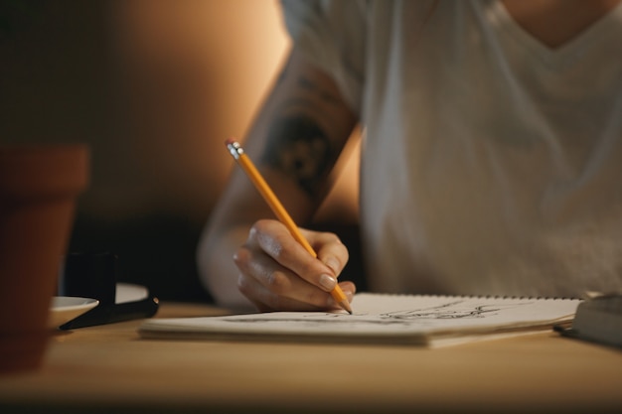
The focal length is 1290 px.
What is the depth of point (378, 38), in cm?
139.8
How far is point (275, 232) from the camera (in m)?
1.038
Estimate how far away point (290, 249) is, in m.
1.010
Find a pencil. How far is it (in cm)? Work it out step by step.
Pixel: (278, 208)
Opposite edges: (229, 139), (350, 312)
Span in the image = √((350 − 229)² + (312 − 139)²) = 211 px
Physical span ≈ 16.7 cm
Distance from the camera = focal length × physical span / span in the image = 1290 × 16.7 / 211 = 102.1 cm
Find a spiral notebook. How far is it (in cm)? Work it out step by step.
Pixel: (383, 320)
Opposite edges: (138, 332), (573, 314)
Span in the image = √((573 − 138)² + (332 − 314)²) = 435 px
Physical span ≈ 29.8 cm
Distance from the camera = focal length × physical span / span in the image = 1290 × 29.8 / 435 = 88.4 cm
